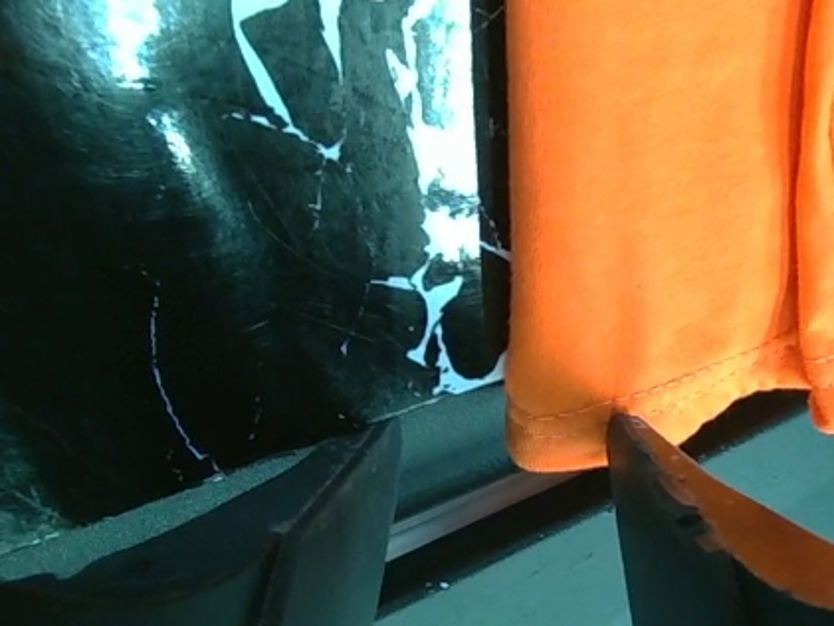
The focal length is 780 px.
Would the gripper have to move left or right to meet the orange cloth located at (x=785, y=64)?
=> right
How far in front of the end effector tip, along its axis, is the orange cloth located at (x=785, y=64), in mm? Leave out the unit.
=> 39
